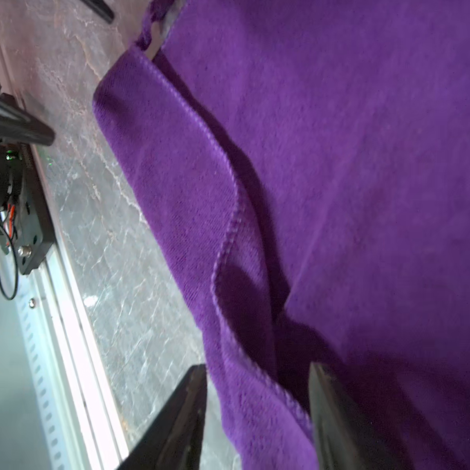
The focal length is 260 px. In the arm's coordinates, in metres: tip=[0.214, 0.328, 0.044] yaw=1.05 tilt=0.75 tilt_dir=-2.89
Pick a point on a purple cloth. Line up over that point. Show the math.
Purple cloth: at (378, 162)
Spot straight below the gripper: (290, 354)
Error right in the image: about 0.037 m
Error up in the image: about 0.076 m
Image right, in the arm's axes = (cos(yaw), sin(yaw)) = (cos(1.05), sin(1.05)) = (0.498, 0.867)
Image up, in the arm's axes = (-sin(yaw), cos(yaw)) = (-0.867, 0.498)
Move = error right * image right + error up * image up = 0.037 * (0.498, 0.867) + 0.076 * (-0.867, 0.498) = (-0.047, 0.070) m
Goal = tip + move = (0.214, 0.328) + (-0.047, 0.070) = (0.167, 0.398) m
Distance to move = sqrt((-0.047)^2 + 0.070^2) = 0.084 m
Lined up already (within 0.02 m)? 0.084 >= 0.02, so no
